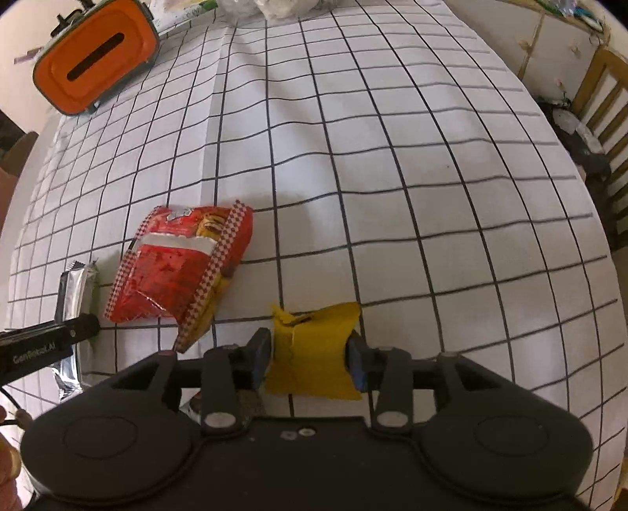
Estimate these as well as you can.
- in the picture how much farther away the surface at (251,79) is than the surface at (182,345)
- 10.4 centimetres
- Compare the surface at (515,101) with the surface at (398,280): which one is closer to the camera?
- the surface at (398,280)
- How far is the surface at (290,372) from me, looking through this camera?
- 13.5 centimetres
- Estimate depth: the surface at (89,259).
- 22.2 centimetres
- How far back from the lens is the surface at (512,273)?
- 16.2 centimetres
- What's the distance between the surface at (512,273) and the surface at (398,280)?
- 8.2 centimetres
